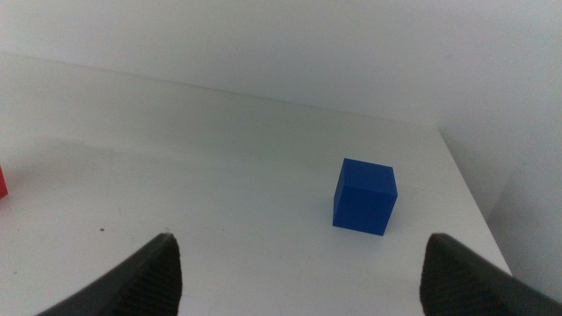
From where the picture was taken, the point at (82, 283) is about 0.290 m away.
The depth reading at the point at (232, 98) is 0.616 m.
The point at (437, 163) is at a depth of 0.529 m.
